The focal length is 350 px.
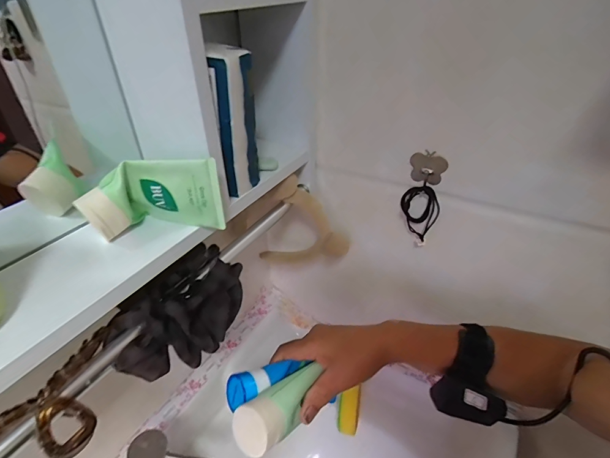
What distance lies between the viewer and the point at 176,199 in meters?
0.316

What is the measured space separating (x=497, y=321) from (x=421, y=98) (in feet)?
1.111

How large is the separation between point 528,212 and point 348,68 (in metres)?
0.284

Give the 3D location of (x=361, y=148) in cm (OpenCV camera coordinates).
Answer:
(8.7, -12.4, 54.0)

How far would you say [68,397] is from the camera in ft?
0.873

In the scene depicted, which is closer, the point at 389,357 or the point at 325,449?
the point at 389,357

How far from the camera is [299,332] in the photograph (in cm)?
71.4

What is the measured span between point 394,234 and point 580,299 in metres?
0.243

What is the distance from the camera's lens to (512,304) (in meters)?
0.486

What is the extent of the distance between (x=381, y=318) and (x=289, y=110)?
1.139 ft

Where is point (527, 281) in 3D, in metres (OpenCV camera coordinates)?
(0.293, 0.070, 0.462)

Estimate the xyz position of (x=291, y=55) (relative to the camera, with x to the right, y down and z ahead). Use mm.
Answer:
(-17, -208, 420)

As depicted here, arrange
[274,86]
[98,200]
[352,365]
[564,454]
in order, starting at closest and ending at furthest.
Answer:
[98,200]
[352,365]
[274,86]
[564,454]

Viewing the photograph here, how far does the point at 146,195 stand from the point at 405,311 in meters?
0.409

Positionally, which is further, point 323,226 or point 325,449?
point 325,449

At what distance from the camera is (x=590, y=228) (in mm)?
376

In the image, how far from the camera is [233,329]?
64.3 cm

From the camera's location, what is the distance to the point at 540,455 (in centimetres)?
59.8

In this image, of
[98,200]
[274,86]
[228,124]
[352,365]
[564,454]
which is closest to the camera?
[98,200]

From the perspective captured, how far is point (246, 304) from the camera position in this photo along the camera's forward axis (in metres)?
0.672

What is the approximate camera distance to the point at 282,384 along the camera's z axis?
0.336m

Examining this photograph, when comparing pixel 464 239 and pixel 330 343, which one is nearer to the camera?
pixel 330 343

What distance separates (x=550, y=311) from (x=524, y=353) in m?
0.153
